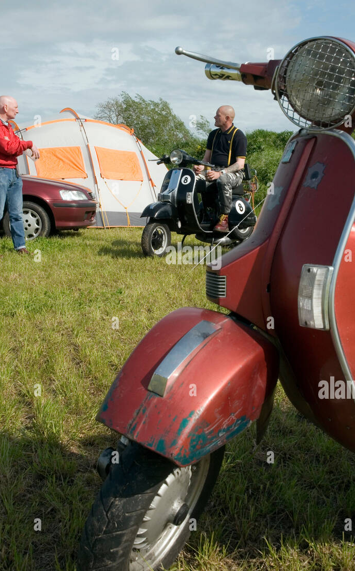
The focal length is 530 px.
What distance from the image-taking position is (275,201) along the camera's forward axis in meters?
1.56

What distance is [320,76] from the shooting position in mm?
1393

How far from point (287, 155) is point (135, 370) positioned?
2.59 ft

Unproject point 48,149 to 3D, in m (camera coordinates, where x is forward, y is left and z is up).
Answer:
(10.11, 2.46, 2.60)

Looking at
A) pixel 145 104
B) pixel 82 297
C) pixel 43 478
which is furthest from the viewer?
pixel 145 104

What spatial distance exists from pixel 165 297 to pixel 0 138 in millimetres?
3127

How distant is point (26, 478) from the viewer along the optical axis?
6.81 feet

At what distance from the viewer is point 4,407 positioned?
8.31 feet

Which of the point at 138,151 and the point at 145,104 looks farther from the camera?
the point at 145,104

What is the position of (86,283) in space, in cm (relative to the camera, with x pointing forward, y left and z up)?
(517, 89, 2)

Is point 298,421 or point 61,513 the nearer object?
point 61,513

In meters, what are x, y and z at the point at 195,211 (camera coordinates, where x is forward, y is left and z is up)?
(6.47, -0.23, 0.91)

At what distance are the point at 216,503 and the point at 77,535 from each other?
1.69 feet

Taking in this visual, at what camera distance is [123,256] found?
6.73 m

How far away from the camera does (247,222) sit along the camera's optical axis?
268 inches

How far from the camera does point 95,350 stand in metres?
3.23

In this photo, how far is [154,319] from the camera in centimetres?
390

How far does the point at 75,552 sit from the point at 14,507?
33 cm

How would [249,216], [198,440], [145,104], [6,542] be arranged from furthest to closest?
[145,104]
[249,216]
[6,542]
[198,440]

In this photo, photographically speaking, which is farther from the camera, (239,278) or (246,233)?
(246,233)

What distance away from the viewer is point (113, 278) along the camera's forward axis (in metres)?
5.40

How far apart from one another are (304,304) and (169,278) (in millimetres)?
3999

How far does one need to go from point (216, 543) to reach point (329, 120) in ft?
4.49
